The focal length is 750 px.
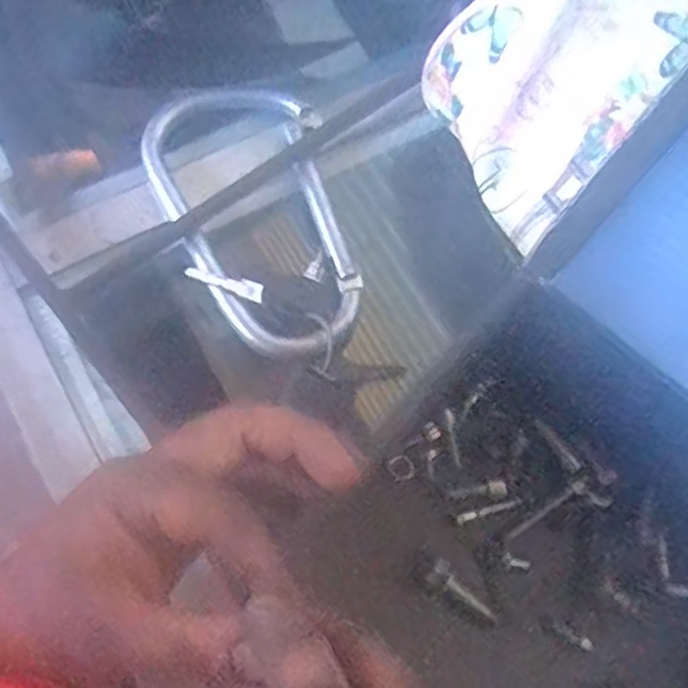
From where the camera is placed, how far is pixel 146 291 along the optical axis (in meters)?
0.36

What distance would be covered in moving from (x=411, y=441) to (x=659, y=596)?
4.97 inches

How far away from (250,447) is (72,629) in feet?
0.28

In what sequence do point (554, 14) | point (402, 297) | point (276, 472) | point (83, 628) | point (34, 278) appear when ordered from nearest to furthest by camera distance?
point (83, 628), point (276, 472), point (554, 14), point (34, 278), point (402, 297)

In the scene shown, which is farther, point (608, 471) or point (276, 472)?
point (608, 471)

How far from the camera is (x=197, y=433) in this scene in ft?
0.85

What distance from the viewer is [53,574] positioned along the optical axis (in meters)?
0.24

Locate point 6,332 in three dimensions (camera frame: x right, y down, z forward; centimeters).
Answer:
(-16.2, -0.5, 34.8)

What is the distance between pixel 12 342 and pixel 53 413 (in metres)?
0.04

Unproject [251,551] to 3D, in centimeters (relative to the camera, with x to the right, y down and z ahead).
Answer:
(-3.0, 6.7, 23.5)

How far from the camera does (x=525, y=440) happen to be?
34.9cm

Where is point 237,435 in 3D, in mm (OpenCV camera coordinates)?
(-38, 32, 257)

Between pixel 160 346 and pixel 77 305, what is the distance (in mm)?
46

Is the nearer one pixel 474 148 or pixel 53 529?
pixel 53 529

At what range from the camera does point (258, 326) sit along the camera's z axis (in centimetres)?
35.1

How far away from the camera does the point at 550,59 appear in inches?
12.97

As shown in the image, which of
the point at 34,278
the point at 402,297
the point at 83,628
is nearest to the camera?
the point at 83,628

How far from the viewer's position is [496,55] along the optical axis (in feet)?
1.08

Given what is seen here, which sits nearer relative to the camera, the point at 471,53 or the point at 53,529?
the point at 53,529

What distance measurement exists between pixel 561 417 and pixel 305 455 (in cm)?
14.7

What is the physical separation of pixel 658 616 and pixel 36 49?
0.41 meters

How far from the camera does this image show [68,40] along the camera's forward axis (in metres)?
0.40

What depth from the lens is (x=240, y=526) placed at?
9.47 inches
